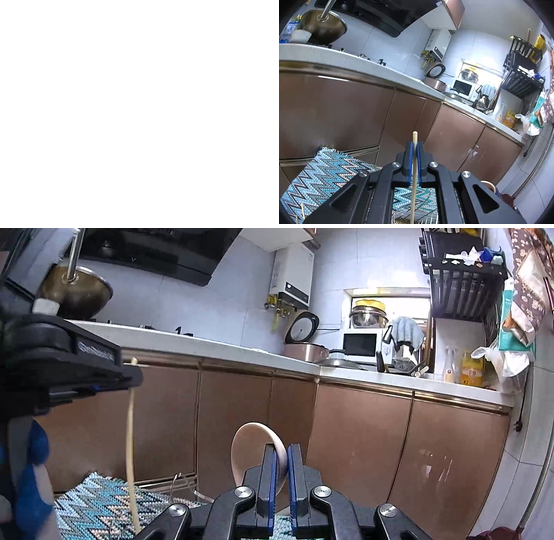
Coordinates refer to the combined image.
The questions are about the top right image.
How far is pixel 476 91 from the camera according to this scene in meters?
1.024

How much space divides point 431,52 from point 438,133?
3.368 feet

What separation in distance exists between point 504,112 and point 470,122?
0.698 metres

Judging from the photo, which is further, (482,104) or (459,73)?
(459,73)

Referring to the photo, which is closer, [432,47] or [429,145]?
[429,145]

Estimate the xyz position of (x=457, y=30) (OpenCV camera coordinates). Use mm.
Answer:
(764, -1541, 1322)

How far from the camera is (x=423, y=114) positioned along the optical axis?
0.782 m

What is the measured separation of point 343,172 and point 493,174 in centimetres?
110.5

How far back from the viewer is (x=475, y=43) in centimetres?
119.6

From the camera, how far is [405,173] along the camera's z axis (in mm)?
72

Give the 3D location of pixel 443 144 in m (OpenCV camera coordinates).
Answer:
(0.276, 0.267, 0.959)

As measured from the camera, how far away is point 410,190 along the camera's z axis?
0.944 ft

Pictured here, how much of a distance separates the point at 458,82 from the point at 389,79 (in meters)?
1.269

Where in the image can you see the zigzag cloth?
[322, 176]

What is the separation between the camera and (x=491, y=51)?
1075 millimetres

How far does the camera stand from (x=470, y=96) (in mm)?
1266

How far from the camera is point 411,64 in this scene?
1208mm

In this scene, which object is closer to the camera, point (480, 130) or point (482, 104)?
point (480, 130)
